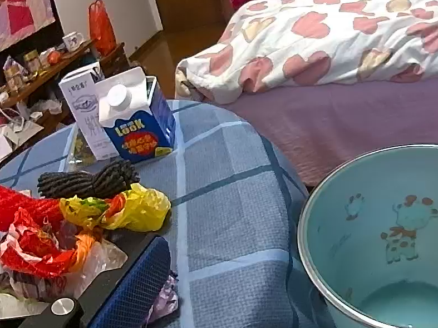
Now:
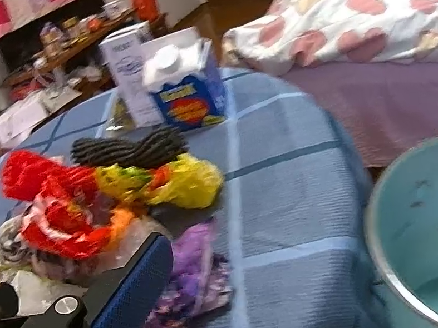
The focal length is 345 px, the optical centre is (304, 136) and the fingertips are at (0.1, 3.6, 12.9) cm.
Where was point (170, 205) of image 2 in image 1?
[126, 230]
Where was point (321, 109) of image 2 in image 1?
[259, 136]
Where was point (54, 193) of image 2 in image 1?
[25, 222]
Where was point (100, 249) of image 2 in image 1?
[67, 269]
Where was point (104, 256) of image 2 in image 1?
[71, 276]
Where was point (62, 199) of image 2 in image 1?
[32, 227]
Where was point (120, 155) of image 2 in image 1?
[81, 187]
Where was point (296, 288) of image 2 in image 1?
[233, 295]
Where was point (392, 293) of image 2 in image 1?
[322, 296]
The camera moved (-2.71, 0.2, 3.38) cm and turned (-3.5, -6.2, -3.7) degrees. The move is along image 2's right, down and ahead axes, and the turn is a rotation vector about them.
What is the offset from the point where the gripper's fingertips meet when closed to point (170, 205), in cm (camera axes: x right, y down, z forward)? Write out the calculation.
Same point in image 1: (126, 230)
Lens distortion: too large to triangulate
Depth: about 29.0 cm
Right of the camera: about -12.1 cm
Down from the camera: about 6.2 cm
From the fingertips = (right, down, depth) - fingertips = (-12.1, 6.2, 29.0) - (0.1, 3.6, 12.9) = (-12.2, 2.6, 16.1) cm
Between the fingers? no
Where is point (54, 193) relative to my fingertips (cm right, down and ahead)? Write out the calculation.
Same point in image 1: (25, 222)
Lens distortion: too large to triangulate
Depth: about 19.0 cm
Right of the camera: about -17.3 cm
Down from the camera: about 3.9 cm
From the fingertips = (right, down, depth) - fingertips = (-17.3, 3.9, 19.0) - (0.1, 3.6, 12.9) = (-17.4, 0.3, 6.1) cm
Between the fingers? no
